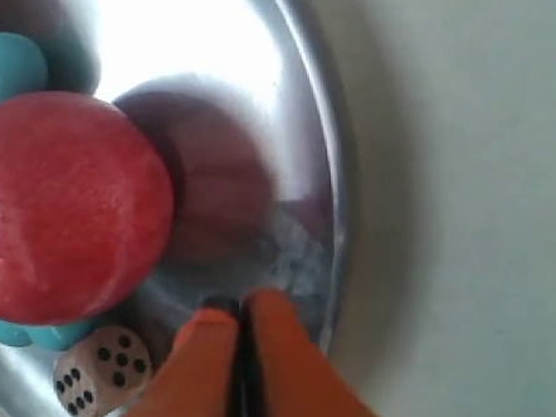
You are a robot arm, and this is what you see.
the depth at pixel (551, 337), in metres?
0.182

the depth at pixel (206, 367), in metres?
0.088

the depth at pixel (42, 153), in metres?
0.190

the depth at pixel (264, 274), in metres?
0.223

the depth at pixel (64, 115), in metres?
0.201

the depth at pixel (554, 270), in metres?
0.177

